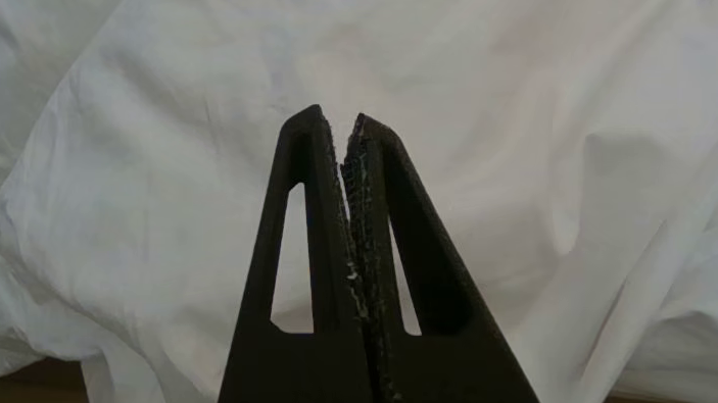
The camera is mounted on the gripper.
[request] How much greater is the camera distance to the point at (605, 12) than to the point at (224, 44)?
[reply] Close to 7.8cm.
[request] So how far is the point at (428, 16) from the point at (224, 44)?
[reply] Roughly 7.6cm.
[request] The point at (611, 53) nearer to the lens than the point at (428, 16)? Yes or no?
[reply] no
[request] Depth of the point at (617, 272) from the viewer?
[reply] It's roughly 27.8cm from the lens.
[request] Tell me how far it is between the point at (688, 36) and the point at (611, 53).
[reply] That's roughly 4.0cm.
